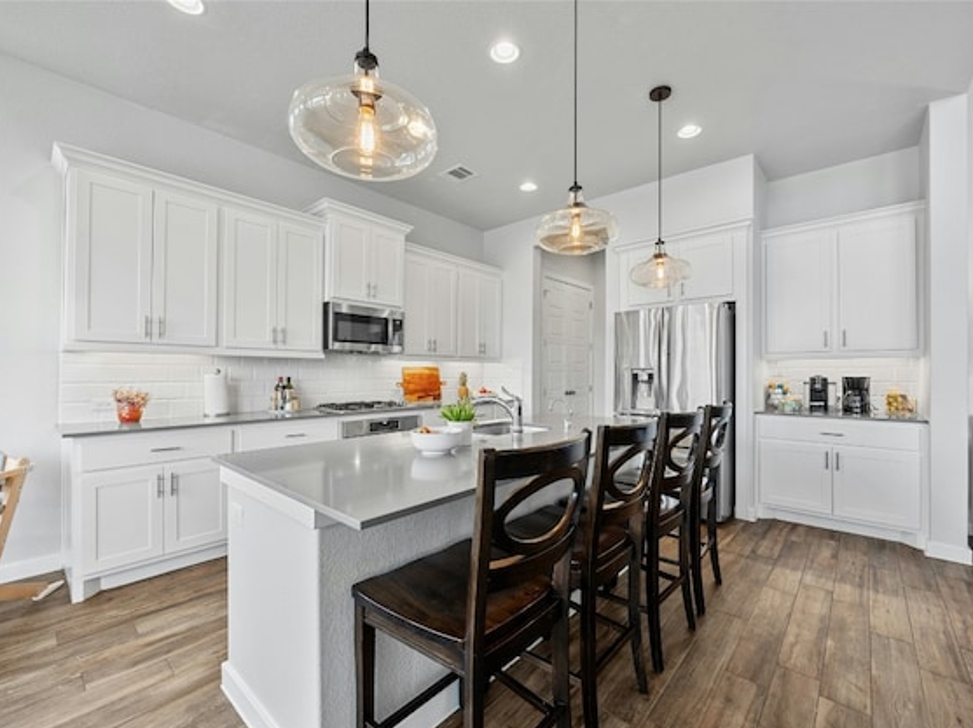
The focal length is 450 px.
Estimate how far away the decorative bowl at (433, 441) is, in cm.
179.6
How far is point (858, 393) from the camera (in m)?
3.777
